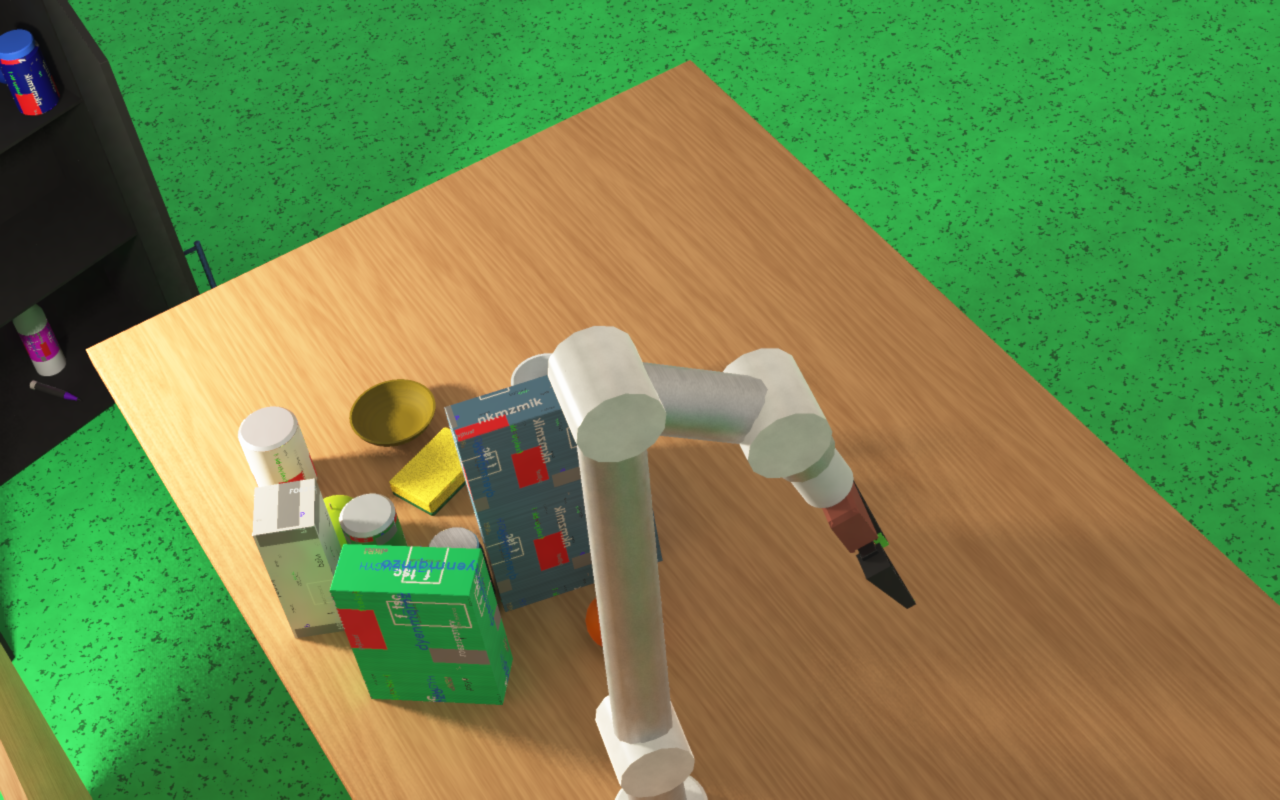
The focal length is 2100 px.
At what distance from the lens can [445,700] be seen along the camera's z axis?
238.2 cm

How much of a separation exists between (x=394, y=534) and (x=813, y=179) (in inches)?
33.25

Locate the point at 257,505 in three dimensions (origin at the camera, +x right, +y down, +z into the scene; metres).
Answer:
(-0.432, 0.119, 2.364)

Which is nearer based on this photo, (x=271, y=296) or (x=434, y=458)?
(x=434, y=458)

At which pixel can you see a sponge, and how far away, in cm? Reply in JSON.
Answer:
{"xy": [431, 475], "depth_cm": 259.0}

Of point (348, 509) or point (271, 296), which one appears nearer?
point (348, 509)

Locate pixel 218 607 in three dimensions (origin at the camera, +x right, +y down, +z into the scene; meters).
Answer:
(-0.739, 0.364, 3.672)

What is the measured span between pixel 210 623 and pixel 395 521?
1.326 meters

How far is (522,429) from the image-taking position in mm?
2258

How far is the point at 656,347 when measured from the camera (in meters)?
2.726

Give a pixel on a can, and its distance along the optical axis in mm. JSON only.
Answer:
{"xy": [275, 447], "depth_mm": 2543}

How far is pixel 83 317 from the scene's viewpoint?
13.795 feet

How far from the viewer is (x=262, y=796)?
3393 mm

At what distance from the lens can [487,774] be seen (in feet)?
7.589

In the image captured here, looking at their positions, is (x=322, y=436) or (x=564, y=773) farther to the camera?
(x=322, y=436)

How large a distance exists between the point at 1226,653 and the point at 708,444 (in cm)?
67.3

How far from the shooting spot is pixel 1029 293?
3.940 metres

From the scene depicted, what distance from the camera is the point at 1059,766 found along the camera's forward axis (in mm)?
2229

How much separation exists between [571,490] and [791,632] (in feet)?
0.989
